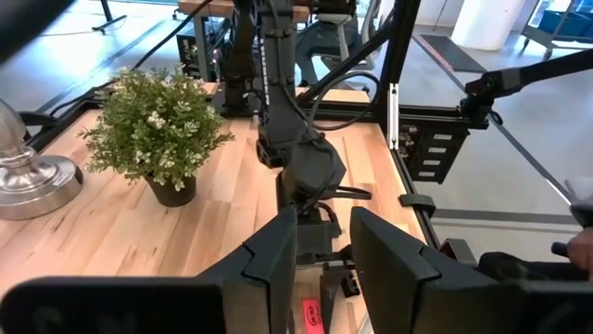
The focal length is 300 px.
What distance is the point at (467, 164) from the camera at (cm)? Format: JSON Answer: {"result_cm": 225.0}
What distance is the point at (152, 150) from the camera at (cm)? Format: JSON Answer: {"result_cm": 39.5}
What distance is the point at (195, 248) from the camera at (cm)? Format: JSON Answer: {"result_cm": 44.4}
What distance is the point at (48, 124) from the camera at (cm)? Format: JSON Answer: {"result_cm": 62.8}
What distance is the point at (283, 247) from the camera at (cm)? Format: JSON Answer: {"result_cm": 7.4}
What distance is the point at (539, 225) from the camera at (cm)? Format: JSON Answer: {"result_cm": 179.3}
